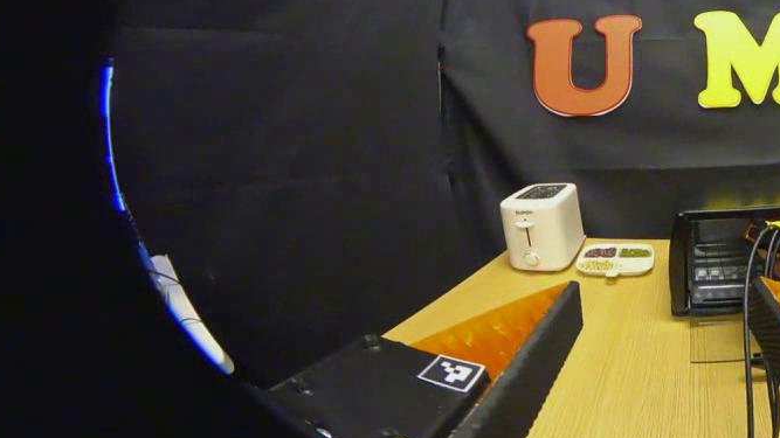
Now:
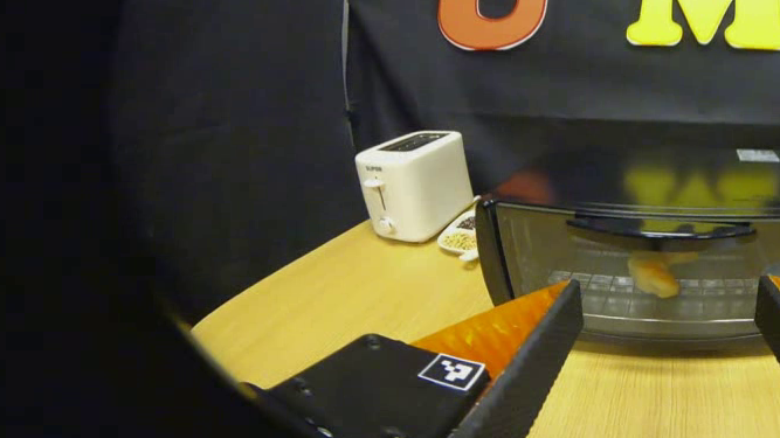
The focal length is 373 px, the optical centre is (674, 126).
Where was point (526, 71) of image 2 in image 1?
[615, 132]
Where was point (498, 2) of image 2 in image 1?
[589, 76]
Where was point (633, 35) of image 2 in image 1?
[703, 100]
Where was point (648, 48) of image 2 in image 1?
[716, 110]
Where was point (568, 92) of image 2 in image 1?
[657, 146]
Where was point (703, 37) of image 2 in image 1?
[756, 99]
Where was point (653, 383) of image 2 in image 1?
out of view
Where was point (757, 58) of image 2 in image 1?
out of view
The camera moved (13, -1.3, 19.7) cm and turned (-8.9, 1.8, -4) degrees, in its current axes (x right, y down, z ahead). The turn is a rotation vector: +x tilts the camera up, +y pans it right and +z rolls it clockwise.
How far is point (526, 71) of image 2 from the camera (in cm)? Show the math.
Same point in image 1: (615, 132)
Lens distortion: too large to triangulate
Depth ~ 66.7 cm
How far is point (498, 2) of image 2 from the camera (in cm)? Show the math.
Same point in image 1: (589, 76)
Lens distortion: too large to triangulate
Depth ~ 64.7 cm
